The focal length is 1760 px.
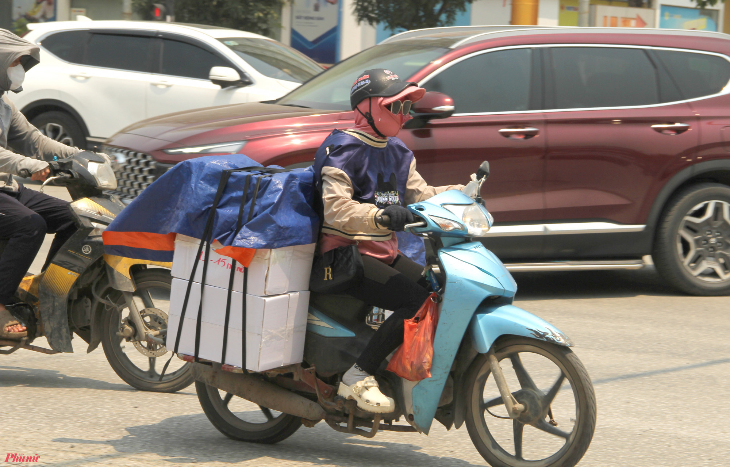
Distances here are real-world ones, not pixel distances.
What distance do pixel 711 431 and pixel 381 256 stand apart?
2036 millimetres

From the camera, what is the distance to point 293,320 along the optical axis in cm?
702

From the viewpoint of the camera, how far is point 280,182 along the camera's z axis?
6.94m

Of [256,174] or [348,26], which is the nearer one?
[256,174]

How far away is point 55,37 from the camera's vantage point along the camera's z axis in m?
23.0

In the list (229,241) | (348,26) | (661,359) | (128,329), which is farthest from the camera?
(348,26)

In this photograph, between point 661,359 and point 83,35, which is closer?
point 661,359

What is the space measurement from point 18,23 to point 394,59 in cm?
3064

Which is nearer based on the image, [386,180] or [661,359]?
[386,180]

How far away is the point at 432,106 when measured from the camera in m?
12.3

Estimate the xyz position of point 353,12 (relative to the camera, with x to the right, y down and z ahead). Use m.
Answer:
(-0.22, -4.36, 34.81)

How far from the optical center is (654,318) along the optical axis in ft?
42.0

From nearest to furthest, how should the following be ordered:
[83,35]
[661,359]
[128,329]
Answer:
1. [128,329]
2. [661,359]
3. [83,35]

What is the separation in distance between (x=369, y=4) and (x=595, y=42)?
65.8ft

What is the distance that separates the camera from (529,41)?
13.6m

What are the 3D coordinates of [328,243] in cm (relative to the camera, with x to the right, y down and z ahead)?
(-15, 4, 704)

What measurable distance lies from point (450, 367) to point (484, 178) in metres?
0.76

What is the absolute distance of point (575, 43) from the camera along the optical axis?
1383 cm

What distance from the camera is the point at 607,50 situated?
547 inches

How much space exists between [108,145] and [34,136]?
4.09 metres

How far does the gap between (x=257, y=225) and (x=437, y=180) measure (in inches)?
244

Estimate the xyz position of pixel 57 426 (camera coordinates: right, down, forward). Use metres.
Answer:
(-1.40, 0.88, 7.98)

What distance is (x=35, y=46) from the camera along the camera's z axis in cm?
923
